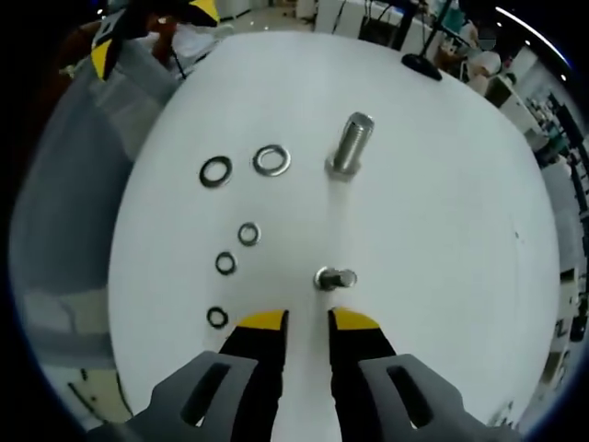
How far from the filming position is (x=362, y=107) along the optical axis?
209 mm

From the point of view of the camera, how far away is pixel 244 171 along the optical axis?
17.2 cm

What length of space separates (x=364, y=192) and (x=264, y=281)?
0.12 meters

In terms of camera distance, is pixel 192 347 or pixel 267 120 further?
pixel 267 120

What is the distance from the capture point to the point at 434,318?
0.14m

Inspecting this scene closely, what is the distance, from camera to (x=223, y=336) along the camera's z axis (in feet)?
0.43

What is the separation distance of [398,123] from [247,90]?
0.20 meters

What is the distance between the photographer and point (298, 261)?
0.15 meters

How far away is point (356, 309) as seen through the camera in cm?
14.3

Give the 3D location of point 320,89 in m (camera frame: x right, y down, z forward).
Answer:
(0.026, -0.180, 0.215)

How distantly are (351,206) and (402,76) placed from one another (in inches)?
12.43

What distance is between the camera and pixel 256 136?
0.606ft

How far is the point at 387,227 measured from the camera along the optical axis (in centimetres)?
16.4

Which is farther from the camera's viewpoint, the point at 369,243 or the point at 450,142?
the point at 450,142

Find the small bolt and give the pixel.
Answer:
(333, 278)

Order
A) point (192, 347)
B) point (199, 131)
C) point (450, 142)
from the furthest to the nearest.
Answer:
point (450, 142)
point (199, 131)
point (192, 347)

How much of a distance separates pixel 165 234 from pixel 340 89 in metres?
0.27

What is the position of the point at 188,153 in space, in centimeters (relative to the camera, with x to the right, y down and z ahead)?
(-12.3, -7.7, 17.6)
